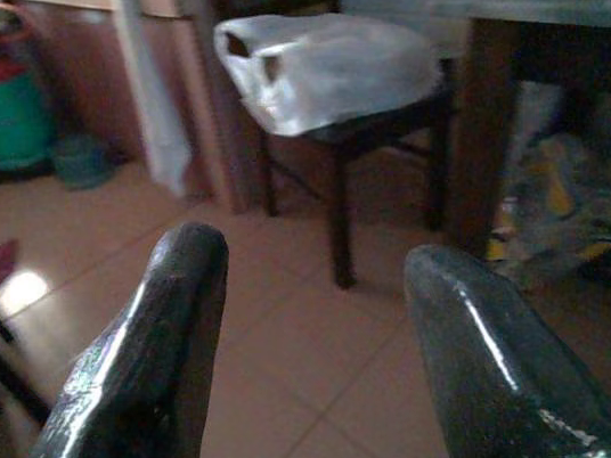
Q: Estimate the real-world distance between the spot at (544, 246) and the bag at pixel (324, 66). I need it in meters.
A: I'd say 0.601 metres.
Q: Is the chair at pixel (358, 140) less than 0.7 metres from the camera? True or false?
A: false
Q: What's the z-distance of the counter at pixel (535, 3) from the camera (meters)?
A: That's 0.522 metres.
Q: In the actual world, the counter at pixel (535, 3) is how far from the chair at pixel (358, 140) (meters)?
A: I get 0.465 metres.
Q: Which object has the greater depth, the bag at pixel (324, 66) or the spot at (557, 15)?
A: The bag at pixel (324, 66) lies farther out.
